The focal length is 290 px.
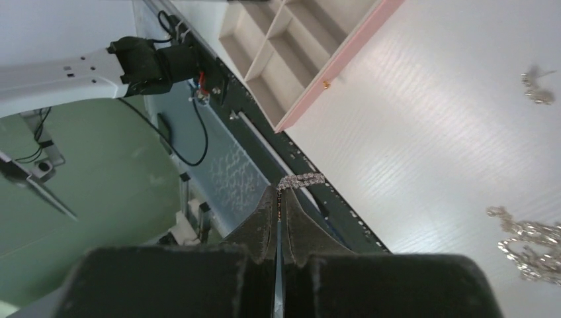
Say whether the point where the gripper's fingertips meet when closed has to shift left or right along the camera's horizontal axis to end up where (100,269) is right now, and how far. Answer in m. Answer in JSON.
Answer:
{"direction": "left", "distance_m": 0.019}

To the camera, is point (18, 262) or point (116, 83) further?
point (18, 262)

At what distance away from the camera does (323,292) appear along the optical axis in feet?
0.100

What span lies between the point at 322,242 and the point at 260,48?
0.312 meters

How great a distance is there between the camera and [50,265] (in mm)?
1619

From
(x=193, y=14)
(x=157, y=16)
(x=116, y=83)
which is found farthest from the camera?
(x=157, y=16)

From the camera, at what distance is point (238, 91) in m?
0.475

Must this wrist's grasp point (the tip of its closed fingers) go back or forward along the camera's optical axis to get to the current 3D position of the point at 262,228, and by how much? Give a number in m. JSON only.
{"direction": "back", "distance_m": 0.061}

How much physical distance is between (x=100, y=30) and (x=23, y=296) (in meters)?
1.815

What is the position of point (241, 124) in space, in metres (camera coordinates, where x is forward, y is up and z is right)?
(0.507, 0.062, -0.074)

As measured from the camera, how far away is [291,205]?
11.2cm

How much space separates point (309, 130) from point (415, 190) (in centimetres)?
15.2

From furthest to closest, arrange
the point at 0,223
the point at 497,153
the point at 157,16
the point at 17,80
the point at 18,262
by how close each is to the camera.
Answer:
1. the point at 18,262
2. the point at 0,223
3. the point at 157,16
4. the point at 17,80
5. the point at 497,153

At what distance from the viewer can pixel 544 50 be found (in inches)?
7.01

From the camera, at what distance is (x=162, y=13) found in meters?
0.556

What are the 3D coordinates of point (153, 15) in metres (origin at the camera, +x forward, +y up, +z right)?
(0.615, 0.312, -0.281)

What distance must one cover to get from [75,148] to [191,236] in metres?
0.648

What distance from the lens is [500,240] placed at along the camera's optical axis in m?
0.245

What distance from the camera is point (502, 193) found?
229mm

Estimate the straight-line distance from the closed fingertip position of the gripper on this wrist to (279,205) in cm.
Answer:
3.6

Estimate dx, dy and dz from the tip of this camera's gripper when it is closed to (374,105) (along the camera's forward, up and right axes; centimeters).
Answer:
(13.9, 7.1, 9.4)

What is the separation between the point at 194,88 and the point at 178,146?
0.304 meters

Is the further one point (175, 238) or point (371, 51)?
point (175, 238)

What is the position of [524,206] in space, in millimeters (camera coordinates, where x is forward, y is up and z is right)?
(221, -37, 189)

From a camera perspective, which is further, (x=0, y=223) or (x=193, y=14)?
(x=0, y=223)

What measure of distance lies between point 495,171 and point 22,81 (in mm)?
528

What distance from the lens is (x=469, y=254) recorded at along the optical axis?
27.3cm
